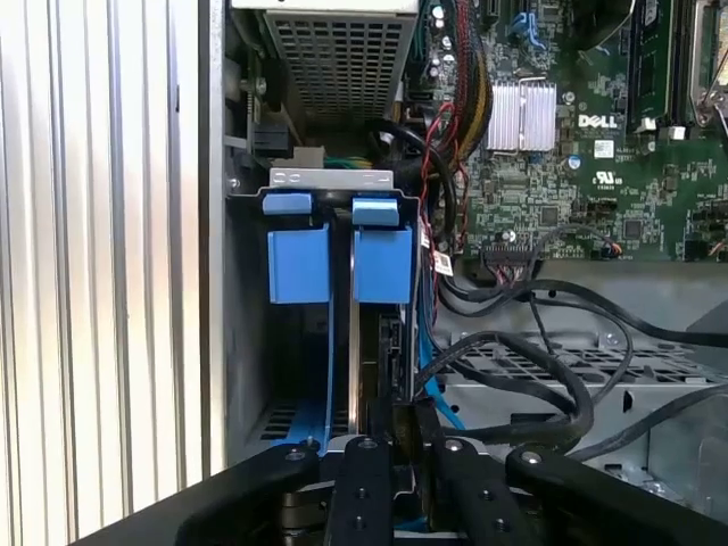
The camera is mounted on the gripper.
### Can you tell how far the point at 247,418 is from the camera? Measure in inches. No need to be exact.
8in

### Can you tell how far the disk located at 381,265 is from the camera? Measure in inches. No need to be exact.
6in

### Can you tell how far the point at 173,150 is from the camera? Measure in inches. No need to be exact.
12in

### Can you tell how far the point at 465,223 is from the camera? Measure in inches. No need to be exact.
12in

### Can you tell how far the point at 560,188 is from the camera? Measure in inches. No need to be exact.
12in

